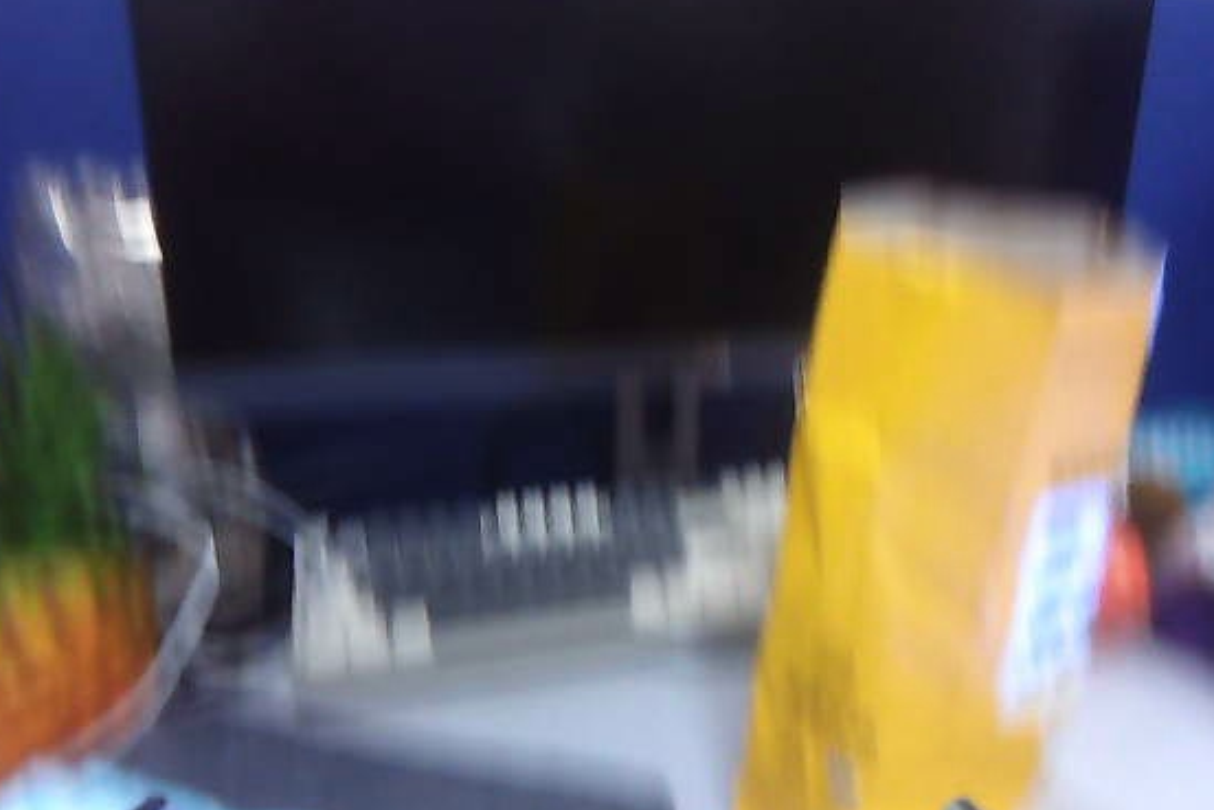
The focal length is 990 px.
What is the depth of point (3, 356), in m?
0.466
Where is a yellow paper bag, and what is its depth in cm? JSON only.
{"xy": [982, 323], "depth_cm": 33.4}
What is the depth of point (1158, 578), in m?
0.656
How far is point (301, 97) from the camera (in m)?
0.513
